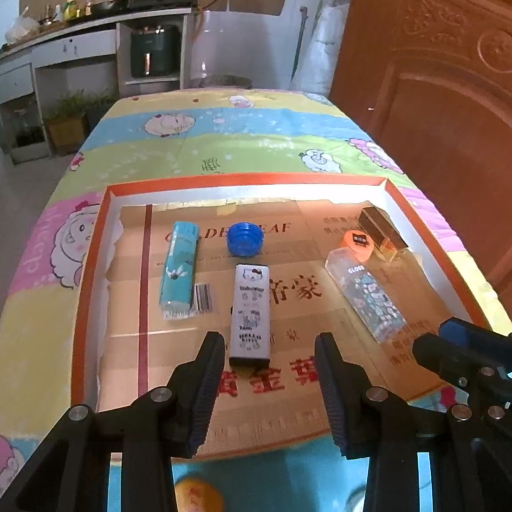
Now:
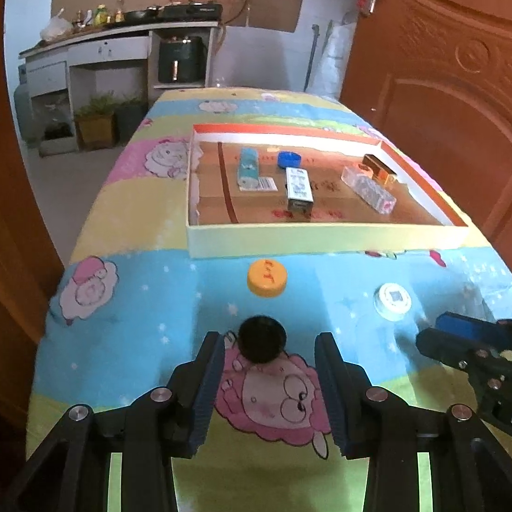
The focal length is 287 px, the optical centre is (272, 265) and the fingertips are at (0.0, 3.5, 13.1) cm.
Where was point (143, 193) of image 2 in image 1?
[43, 323]
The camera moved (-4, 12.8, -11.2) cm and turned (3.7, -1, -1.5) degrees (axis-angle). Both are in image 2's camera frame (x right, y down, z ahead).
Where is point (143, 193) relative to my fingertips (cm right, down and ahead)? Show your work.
Same point in image 1: (43, 323)
Lens distortion: too large to triangulate
Depth by eye ≈ 27.8 cm
Right of the camera ≈ -13.7 cm
Down from the camera ≈ -7.6 cm
Offset = (right, down, depth) - fingertips = (-13.7, -7.6, 27.8) - (0.0, 3.5, 13.1) = (-13.7, -11.1, 14.7) cm
Is that point where the fingertips would close? no
